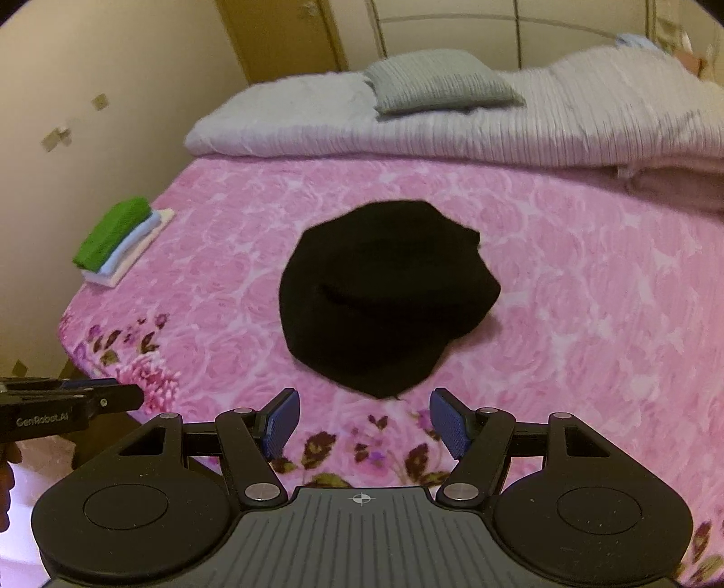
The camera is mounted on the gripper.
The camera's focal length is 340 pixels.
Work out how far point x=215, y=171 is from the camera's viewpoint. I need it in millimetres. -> 1136 millimetres from the camera.
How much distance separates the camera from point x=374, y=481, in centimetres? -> About 41.9 centimetres from the camera.
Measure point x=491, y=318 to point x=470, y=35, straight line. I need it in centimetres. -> About 193.4 centimetres apart.
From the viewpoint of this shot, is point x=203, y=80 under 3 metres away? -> Yes.
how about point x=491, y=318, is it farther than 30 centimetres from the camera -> Yes.
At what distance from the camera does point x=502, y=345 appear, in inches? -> Around 19.7 inches.
